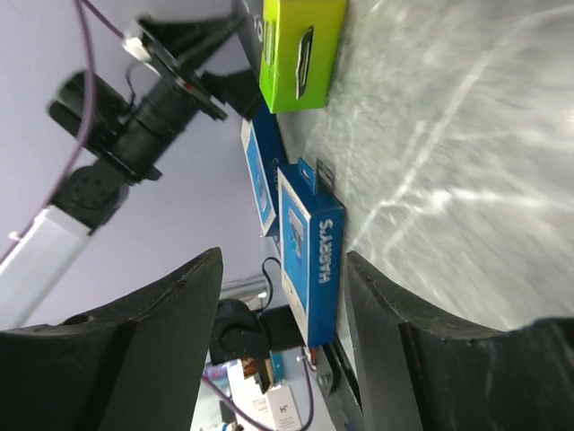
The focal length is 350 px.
Operator: I need to know which is nearer the camera, the spot at <42, 136> or the spot at <341, 195>. Answer in a sentence.
Robot: It's the spot at <341, 195>.
Operator: From the camera's point of view, is the spot at <103, 330> more than 6.3 in away?
Robot: No
Operator: Which one's nearer, the spot at <37, 273> or the spot at <541, 130>? Answer in a sentence.
Robot: The spot at <541, 130> is closer to the camera.
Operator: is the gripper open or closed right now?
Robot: The gripper is open, with a gap between its two black fingers.
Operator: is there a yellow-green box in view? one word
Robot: Yes
Operator: What's the camera-distance offset of the spot at <242, 228> beyond the blue pack located at <314, 260>? (Unit: inches) Answer in a sentence.
Robot: Depth difference is 15.4 in.
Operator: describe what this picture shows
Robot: A wrist camera view past two black gripper fingers shows blue boxes and a yellow-green box on a shiny grey surface, with a robot arm off to the left.
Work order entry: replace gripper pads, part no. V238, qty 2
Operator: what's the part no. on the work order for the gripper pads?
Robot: The part number is V238.
